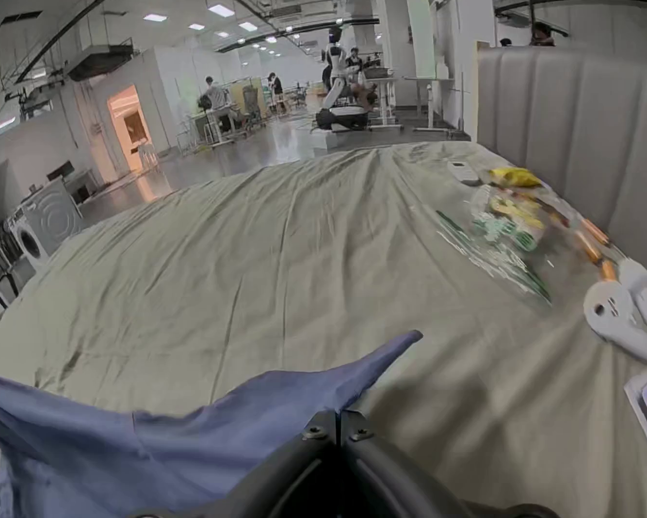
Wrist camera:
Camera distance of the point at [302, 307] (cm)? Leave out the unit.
34.0
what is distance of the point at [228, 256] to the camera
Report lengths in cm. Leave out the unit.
47.3
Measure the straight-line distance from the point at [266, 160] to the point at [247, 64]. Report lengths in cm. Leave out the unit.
442.2
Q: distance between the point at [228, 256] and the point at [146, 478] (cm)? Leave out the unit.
37.0
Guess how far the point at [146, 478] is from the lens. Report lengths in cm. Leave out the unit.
15.7
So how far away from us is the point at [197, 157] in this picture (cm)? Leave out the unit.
473.4
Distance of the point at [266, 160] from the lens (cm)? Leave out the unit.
324.7
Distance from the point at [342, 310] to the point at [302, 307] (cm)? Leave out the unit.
5.1
